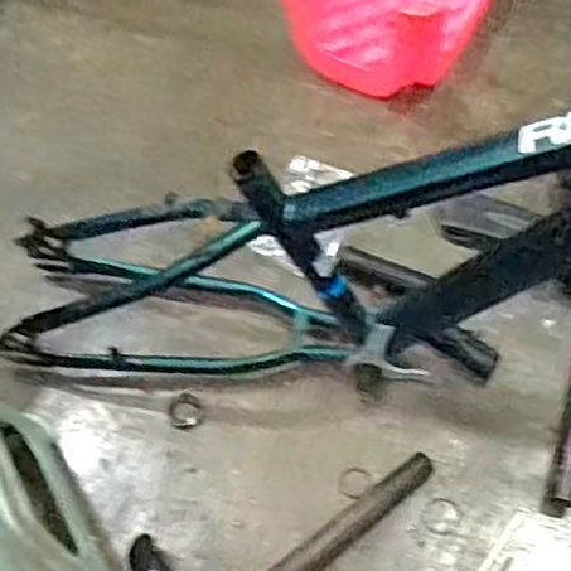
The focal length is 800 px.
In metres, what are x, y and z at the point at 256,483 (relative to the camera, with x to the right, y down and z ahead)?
(-0.031, 0.211, 0.844)

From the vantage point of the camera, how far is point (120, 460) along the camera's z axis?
865mm

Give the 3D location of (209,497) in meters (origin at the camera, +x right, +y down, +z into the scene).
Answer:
(-0.080, 0.225, 0.840)

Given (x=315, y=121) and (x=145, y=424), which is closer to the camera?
(x=145, y=424)

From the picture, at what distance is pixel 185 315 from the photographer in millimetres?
916

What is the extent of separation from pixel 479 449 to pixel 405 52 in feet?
1.500

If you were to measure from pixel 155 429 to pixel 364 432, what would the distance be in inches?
8.97

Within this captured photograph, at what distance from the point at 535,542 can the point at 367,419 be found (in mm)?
220

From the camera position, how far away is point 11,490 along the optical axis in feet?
2.202

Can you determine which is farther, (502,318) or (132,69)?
(132,69)

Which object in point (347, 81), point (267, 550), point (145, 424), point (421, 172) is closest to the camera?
point (421, 172)

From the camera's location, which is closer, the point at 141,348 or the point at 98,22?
the point at 141,348

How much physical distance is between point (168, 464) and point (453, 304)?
0.350 m

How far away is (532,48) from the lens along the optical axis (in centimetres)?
113.1

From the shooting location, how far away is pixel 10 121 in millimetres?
1132

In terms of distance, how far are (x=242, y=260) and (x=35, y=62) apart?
0.444 metres

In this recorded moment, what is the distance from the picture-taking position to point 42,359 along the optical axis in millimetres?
899

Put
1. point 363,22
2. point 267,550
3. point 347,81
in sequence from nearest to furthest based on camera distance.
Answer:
point 267,550, point 347,81, point 363,22

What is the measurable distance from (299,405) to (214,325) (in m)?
0.131

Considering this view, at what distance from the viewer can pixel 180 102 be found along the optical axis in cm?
113.7

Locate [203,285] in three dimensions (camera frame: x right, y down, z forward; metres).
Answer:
(-0.088, 0.003, 0.909)

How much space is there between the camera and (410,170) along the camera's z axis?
654mm

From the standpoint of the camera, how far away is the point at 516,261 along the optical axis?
711 mm
